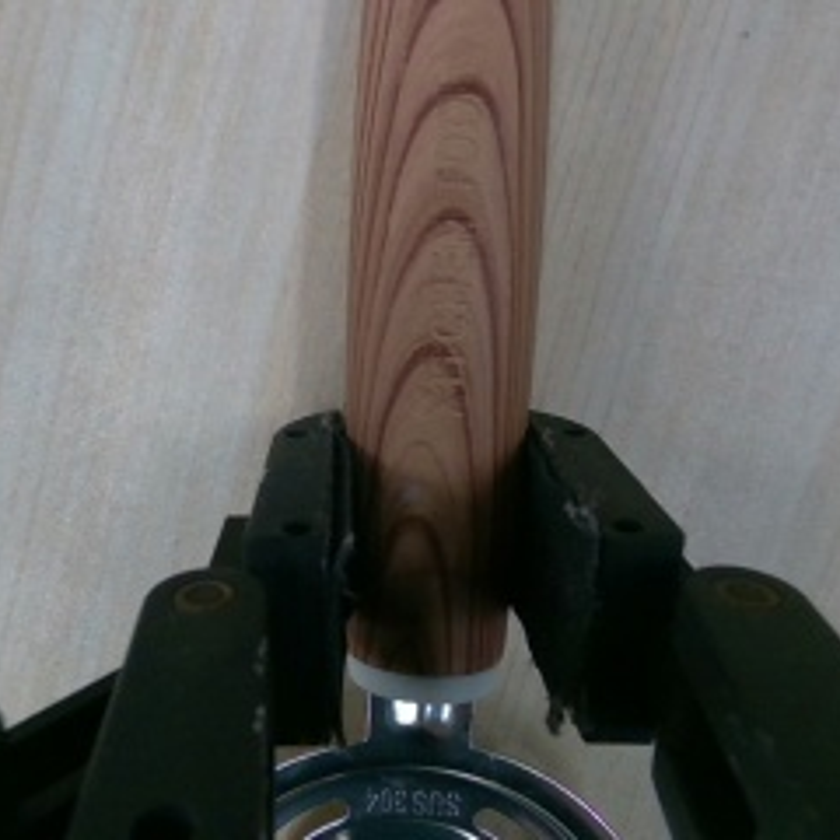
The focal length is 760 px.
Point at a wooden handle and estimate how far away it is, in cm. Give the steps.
Pixel: (453, 64)
Edge pixels: (351, 332), (529, 340)
Size in pixels = √((529 - 351)² + (340 - 332)²) = 178 px
Real size ≈ 1.9 cm
Distance = focal length · real size / size in pixels = 760 · 1.9 / 178 = 8.1 cm
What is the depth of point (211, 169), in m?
0.104
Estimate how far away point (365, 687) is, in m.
0.084
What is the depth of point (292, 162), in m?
0.104
